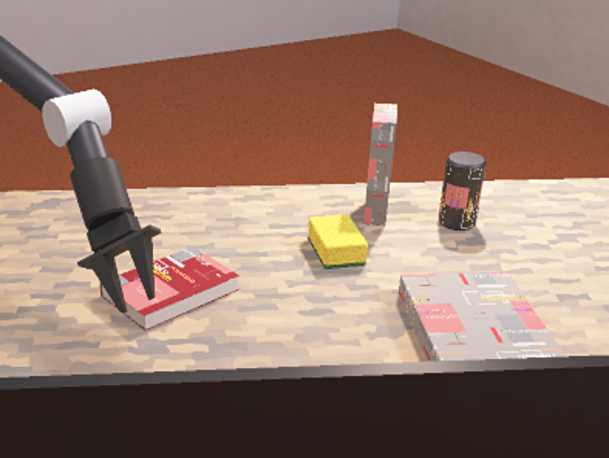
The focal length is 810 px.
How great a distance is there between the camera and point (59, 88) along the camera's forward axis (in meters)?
0.950

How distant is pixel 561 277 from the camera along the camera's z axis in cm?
130.0

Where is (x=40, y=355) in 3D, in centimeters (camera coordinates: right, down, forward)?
(-35.1, 16.7, 105.4)

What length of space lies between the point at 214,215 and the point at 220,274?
248 millimetres

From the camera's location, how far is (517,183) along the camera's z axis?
161.7 cm

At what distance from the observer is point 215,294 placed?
119.2 centimetres

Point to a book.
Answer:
[175, 287]

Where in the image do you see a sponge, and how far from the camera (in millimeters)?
[337, 242], 1287 millimeters

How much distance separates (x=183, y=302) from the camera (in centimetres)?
115.0

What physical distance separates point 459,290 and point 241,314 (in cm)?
31.6

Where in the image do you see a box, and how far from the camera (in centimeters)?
(381, 164), 137.9 centimeters

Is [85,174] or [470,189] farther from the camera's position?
[470,189]

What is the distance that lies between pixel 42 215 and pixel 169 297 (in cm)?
39.7

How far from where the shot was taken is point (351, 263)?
4.256ft

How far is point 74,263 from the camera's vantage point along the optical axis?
1269 millimetres

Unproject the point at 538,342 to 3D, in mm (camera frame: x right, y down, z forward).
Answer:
(305, 149, 1079)

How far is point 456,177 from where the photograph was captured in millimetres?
1383

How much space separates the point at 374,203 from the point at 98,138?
1.974 ft
